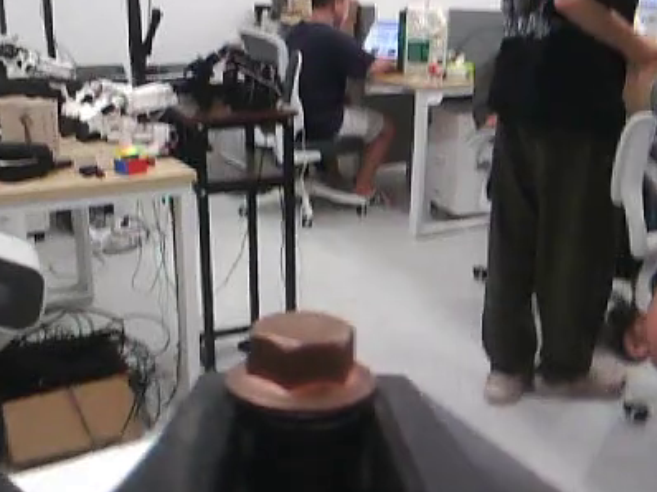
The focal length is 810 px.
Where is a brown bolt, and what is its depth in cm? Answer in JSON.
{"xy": [301, 370], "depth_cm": 10.7}
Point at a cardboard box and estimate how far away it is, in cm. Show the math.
Location: (70, 421)
Edge pixels: (7, 437), (134, 405)
Apparent span = sqrt((134 - 7)^2 + (437 - 405)^2) = 131 px
True span ≈ 29.2 cm
Depth = focal length * true span / apparent span = 810 * 29.2 / 131 = 180.5 cm
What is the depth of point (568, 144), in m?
1.979
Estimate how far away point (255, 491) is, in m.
0.108
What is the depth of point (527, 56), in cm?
199.5
